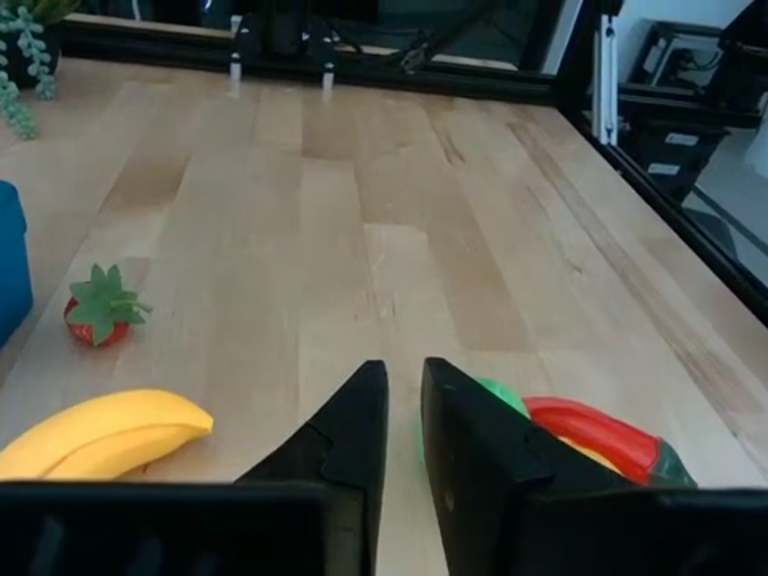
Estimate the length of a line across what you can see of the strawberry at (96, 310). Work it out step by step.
Real span: about 3.2 cm
Endpoints: (70, 331), (125, 289)
Apparent span = sqrt((125 - 70)^2 + (331 - 289)^2) = 69 px
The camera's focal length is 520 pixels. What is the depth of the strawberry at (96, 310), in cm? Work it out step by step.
Distance from the camera = focal length * real span / apparent span = 520 * 3.2 / 69 = 24.1 cm
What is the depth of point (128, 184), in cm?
38.9
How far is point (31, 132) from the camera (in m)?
0.427
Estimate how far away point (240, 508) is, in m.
0.035
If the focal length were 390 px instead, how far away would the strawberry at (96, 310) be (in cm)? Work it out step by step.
Distance from the camera = focal length * real span / apparent span = 390 * 3.2 / 69 = 18.1 cm
